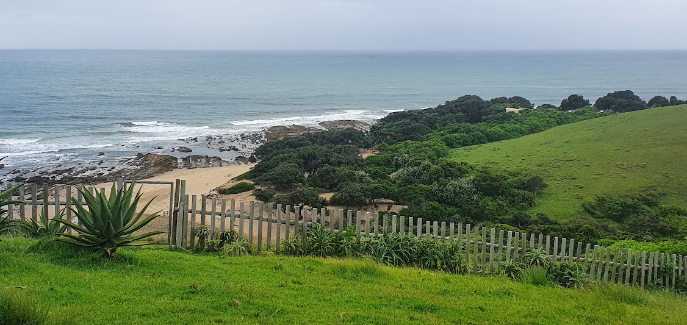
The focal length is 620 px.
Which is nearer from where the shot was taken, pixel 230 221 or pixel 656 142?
pixel 230 221

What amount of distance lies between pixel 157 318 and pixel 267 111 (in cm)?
5146

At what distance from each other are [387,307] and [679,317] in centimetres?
322

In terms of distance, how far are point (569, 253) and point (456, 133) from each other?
2082 centimetres

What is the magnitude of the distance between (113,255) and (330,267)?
9.80 ft

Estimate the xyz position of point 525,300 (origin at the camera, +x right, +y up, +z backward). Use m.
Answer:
(2.18, -1.66, -7.78)

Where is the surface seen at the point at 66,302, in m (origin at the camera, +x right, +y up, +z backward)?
(-2.87, -1.45, -6.25)

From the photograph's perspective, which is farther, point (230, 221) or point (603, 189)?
point (603, 189)

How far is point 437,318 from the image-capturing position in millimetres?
6658

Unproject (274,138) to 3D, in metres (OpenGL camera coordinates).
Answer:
(-4.36, 1.54, -38.99)

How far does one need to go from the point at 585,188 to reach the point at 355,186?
7110 mm

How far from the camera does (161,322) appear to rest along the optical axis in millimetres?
5891

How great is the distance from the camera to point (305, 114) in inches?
2123

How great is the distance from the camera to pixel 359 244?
1066 cm

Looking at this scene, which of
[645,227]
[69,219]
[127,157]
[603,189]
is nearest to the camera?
[69,219]

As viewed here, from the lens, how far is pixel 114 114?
50.6 m

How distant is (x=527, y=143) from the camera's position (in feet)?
89.2

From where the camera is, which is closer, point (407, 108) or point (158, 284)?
point (158, 284)

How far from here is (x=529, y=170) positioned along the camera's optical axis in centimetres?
2237

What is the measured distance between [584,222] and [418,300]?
10.9 meters

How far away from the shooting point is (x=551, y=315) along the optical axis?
7.05m

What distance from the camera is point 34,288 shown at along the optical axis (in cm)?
650

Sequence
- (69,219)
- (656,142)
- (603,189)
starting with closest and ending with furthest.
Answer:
(69,219) < (603,189) < (656,142)
